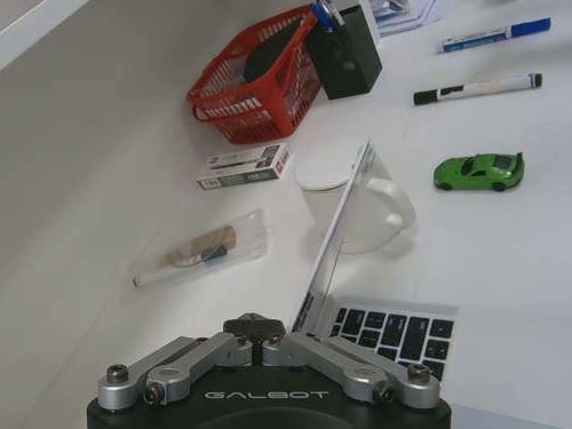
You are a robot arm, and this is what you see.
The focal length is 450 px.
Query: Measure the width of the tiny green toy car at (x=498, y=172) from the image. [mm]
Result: 36
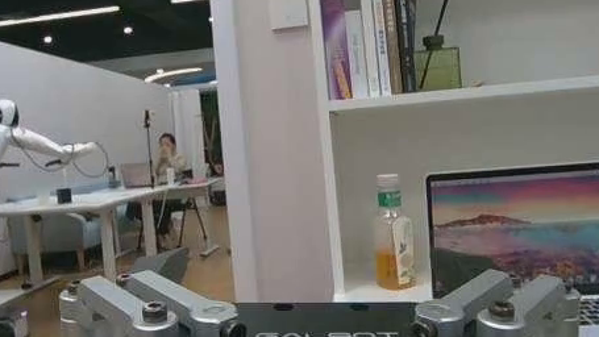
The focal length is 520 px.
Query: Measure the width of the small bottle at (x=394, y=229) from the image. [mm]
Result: 63
